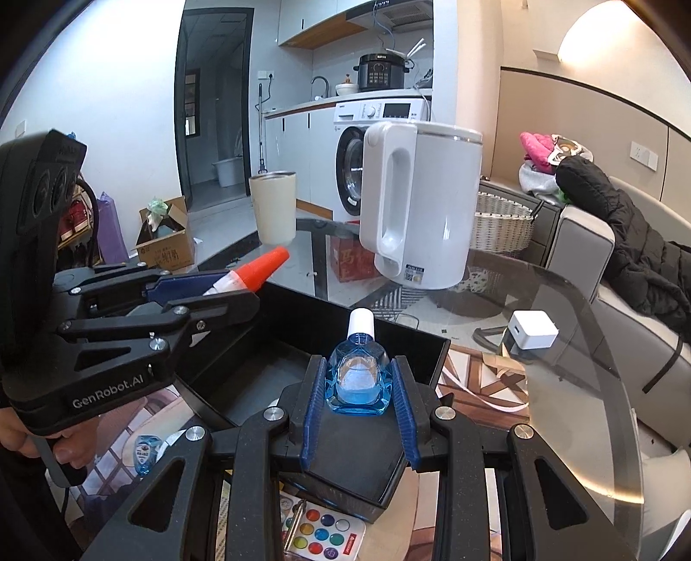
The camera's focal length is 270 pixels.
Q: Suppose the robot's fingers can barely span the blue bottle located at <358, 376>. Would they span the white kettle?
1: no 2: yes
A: 1
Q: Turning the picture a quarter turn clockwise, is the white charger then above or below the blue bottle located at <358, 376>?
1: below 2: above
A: 1
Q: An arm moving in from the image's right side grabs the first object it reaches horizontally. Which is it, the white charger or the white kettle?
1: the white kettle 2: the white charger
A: 2
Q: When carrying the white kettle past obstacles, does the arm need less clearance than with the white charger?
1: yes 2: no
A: 2
